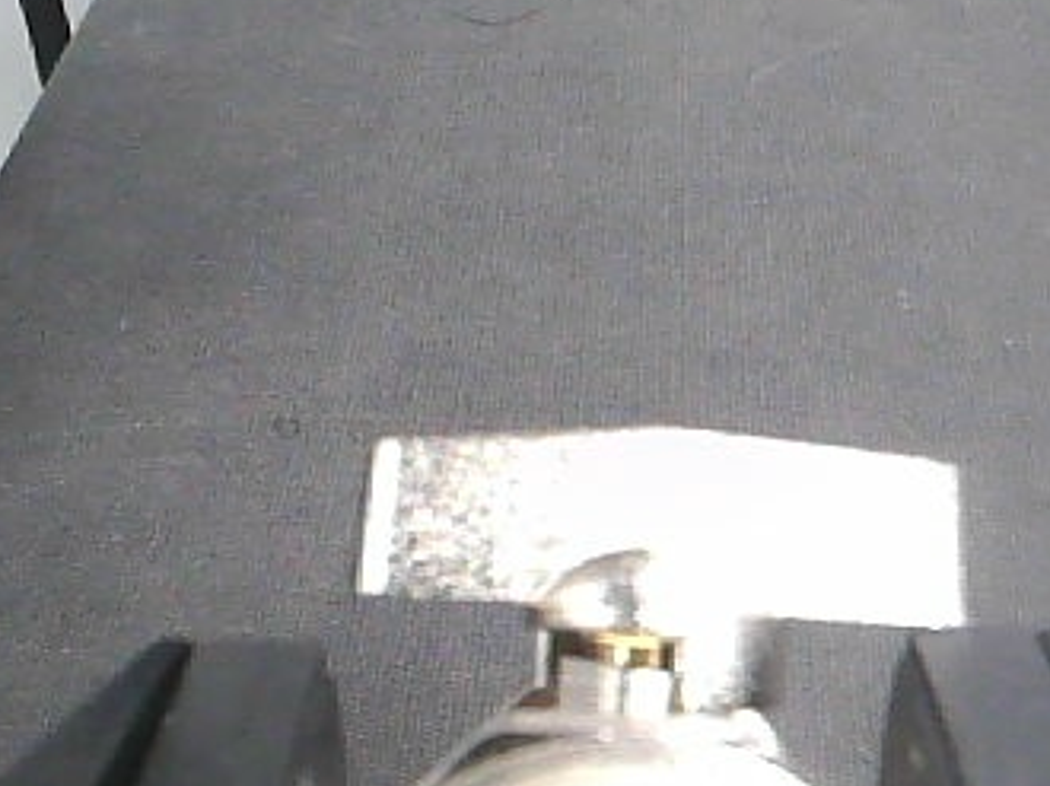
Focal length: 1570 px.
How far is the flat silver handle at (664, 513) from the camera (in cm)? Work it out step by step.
Physical size ≈ 1.3 cm
Opposite edges: (660, 590), (669, 428)
Size in pixels = √((669 - 660)² + (590 - 428)²) = 162 px
Distance = focal length × physical size / size in pixels = 1570 × 1.3 / 162 = 12.6 cm
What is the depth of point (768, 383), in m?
0.50
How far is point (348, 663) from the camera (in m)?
0.40
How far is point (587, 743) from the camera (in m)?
0.10
